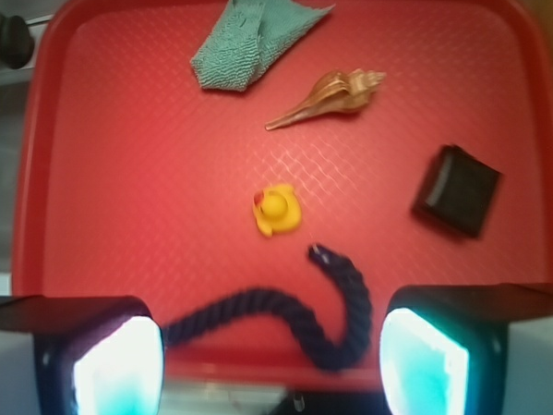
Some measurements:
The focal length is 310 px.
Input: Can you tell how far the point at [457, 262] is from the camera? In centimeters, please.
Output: That's 21.2 centimeters.
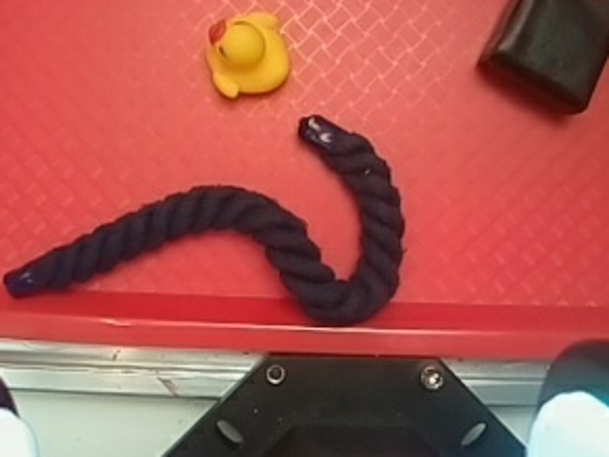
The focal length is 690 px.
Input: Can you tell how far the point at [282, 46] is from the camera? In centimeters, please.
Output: That's 26.5 centimeters.
